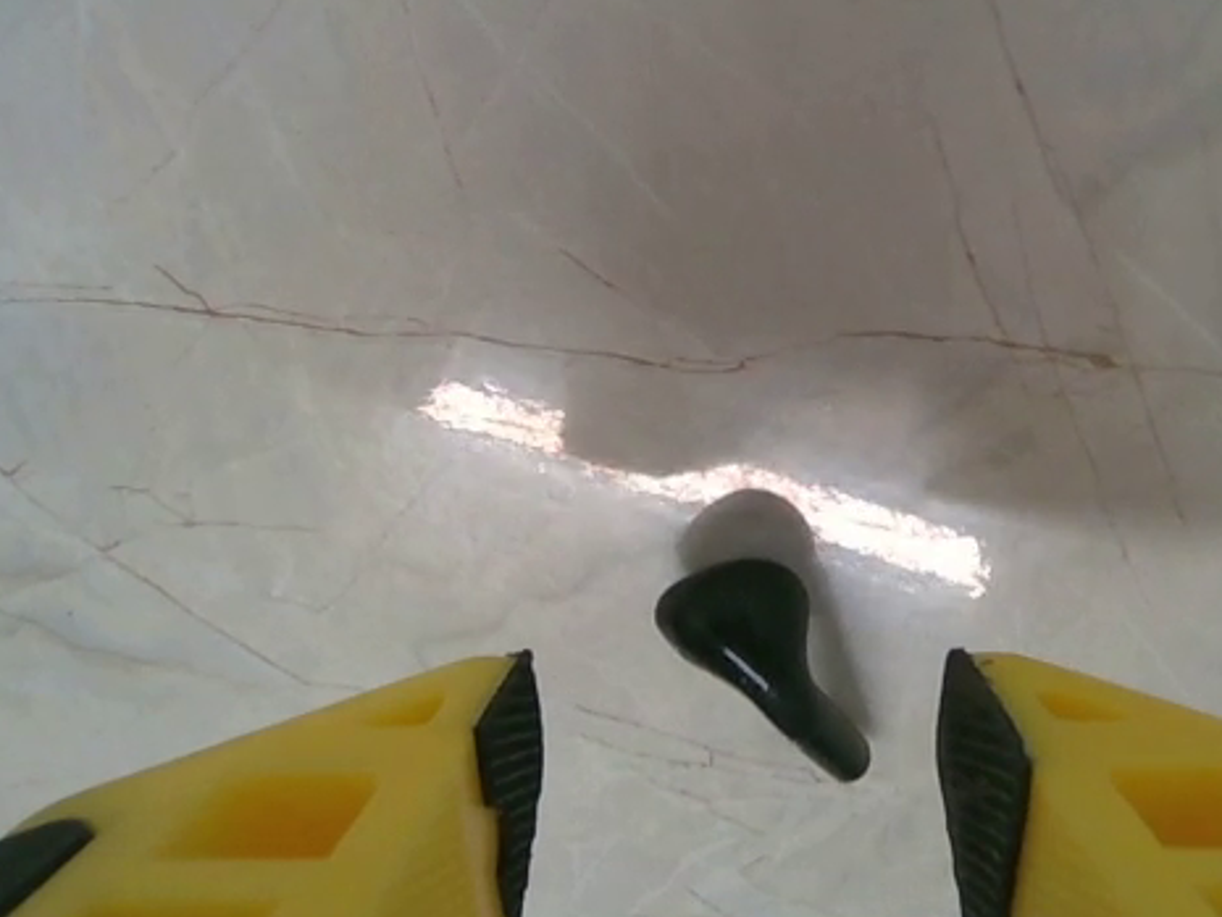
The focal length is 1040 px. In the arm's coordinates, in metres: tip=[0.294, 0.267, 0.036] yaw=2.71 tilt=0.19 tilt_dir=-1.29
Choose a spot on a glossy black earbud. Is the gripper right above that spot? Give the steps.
Glossy black earbud: pixel (737, 616)
Going straight down, the gripper lands at: (757, 593)
Offset right in the image: about -0.002 m
Offset up in the image: about -0.002 m
Image right, in the arm's axes = (cos(yaw), sin(yaw)) = (cos(2.71), sin(2.71)) = (-0.908, 0.418)
Image up, in the arm's axes = (-sin(yaw), cos(yaw)) = (-0.418, -0.908)
Move = offset right * image right + offset up * image up = -0.002 * (-0.908, 0.418) + (-0.002) * (-0.418, -0.908) = (0.003, 0.001) m
Target = tip + move = (0.294, 0.267) + (0.003, 0.001) = (0.297, 0.268) m
Length of the move = sqrt(0.003^2 + 0.001^2) = 0.003 m
Lined up (within 0.02 m)? 0.003 < 0.02, so yes
